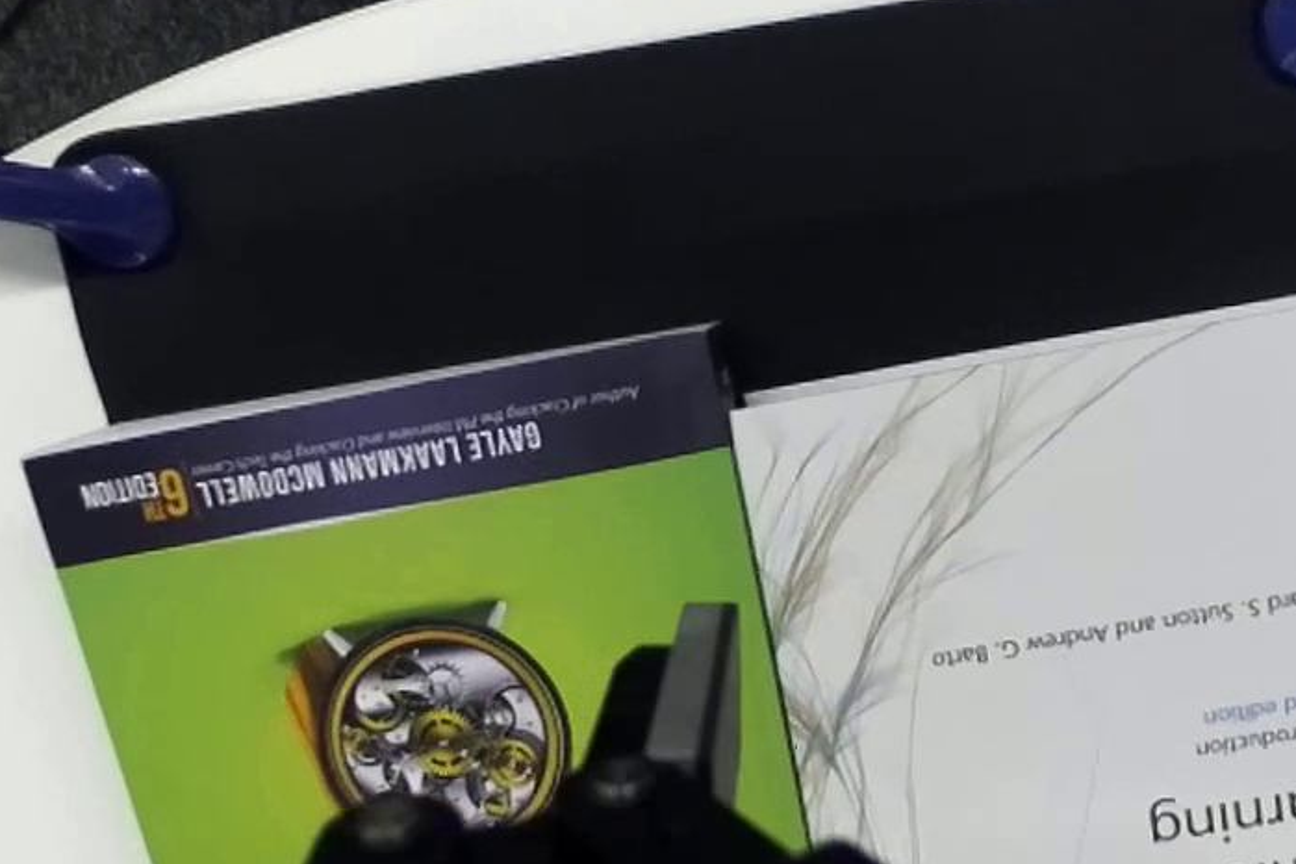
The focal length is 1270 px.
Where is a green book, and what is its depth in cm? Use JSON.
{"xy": [375, 564], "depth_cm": 32.2}
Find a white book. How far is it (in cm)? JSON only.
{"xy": [1100, 531], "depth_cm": 32.7}
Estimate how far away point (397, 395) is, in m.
0.314
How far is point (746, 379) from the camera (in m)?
0.359
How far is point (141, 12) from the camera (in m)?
1.050
